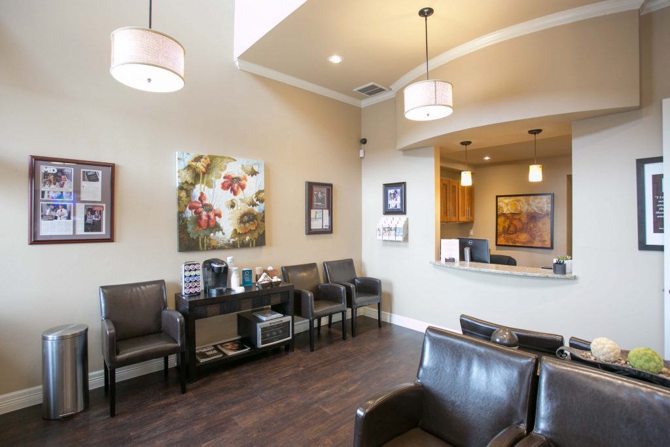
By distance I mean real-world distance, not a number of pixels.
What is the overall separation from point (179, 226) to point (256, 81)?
2.03 metres

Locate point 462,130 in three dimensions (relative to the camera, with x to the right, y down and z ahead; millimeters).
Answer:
(1400, -1017, 3557)

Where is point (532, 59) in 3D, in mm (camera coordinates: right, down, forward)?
(1881, -1566, 3098)

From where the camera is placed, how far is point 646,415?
1205 mm

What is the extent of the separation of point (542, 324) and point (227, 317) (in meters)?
3.50

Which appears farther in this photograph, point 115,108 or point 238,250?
point 238,250

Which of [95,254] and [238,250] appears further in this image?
[238,250]

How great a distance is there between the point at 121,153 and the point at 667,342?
16.6ft

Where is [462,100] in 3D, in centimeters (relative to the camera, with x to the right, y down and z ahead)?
(139, -133, 352)

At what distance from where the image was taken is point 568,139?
201 inches

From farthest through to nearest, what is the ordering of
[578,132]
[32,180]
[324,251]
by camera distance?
[324,251] → [578,132] → [32,180]

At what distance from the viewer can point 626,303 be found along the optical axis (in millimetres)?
2955

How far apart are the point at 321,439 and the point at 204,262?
2.11 meters

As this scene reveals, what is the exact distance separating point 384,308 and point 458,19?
377 cm

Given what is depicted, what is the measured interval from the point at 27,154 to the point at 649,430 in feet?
13.7

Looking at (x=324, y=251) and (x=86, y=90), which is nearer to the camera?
(x=86, y=90)

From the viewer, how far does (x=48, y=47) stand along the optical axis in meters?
2.76

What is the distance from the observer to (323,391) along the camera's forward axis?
293 centimetres

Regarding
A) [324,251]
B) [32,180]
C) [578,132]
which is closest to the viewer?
[32,180]

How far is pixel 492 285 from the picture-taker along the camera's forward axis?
3871 millimetres

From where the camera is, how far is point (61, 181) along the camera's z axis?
2811mm

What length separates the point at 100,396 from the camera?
282 cm

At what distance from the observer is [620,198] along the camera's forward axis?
297 centimetres
